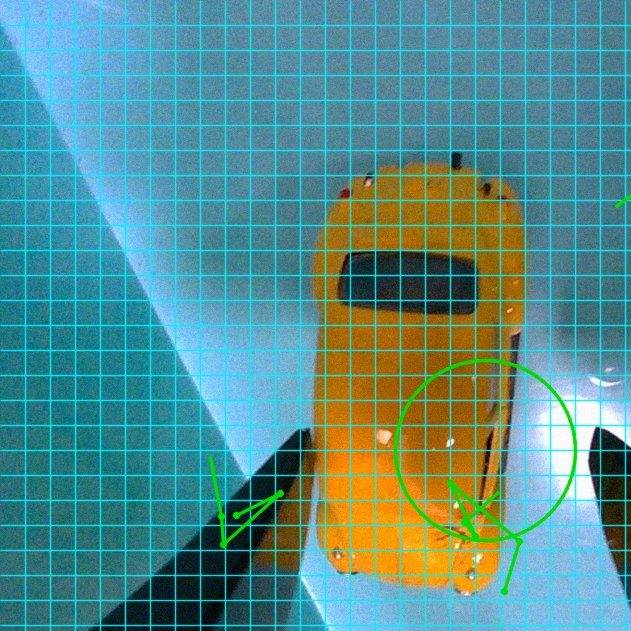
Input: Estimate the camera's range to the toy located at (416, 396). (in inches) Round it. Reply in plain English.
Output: Close to 4 in.
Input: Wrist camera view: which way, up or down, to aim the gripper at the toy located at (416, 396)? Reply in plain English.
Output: The answer is up.
